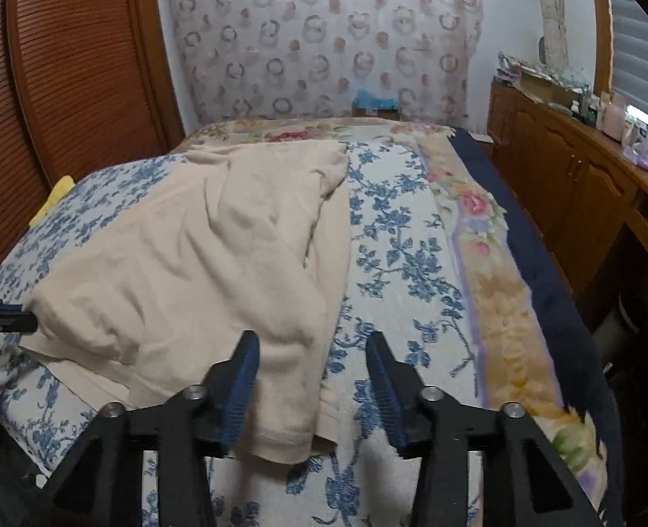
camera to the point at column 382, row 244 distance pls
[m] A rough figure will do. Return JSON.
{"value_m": 0.24}
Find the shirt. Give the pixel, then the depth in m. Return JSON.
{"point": [207, 257], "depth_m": 0.19}
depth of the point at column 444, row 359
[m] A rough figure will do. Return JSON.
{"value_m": 0.16}
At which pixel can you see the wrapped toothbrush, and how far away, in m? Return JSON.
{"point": null, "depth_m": null}
